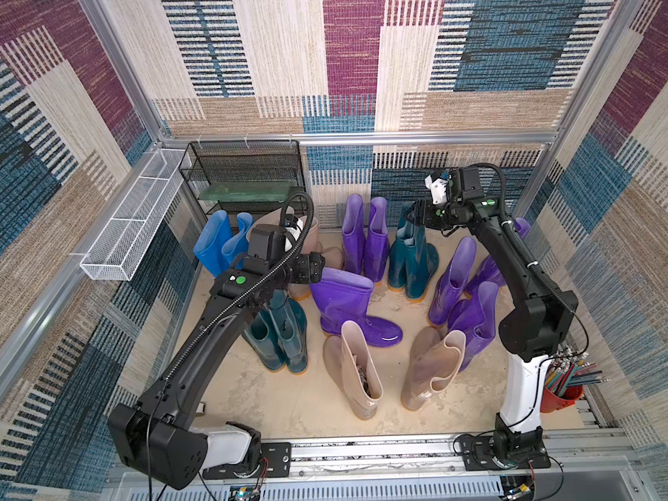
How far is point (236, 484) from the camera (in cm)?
72.3
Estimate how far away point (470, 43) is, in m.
0.780
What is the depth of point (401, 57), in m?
0.802
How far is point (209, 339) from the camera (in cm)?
45.6
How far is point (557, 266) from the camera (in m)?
1.017
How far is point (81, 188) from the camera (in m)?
0.681
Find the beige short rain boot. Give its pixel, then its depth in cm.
(347, 353), 63.9 cm
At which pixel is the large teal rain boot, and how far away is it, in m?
(292, 337), 0.664 m
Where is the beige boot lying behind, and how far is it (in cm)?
(444, 355), 65.4 cm
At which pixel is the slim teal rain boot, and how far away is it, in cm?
(264, 339), 66.4 cm
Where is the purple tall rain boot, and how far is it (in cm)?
(354, 235), 86.4 cm
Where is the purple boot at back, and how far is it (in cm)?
(377, 246), 88.2 cm
